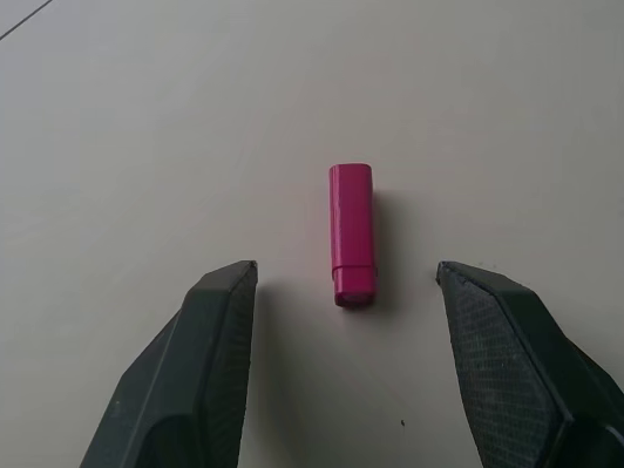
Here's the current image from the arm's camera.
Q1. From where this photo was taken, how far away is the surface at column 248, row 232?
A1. 11.2cm

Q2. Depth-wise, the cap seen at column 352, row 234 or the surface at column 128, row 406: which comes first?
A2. The surface at column 128, row 406

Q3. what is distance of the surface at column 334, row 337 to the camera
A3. 10.0cm

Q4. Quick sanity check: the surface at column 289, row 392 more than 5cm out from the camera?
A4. Yes

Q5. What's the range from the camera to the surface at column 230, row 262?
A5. 10.9cm

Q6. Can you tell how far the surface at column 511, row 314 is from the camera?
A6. 7.0cm

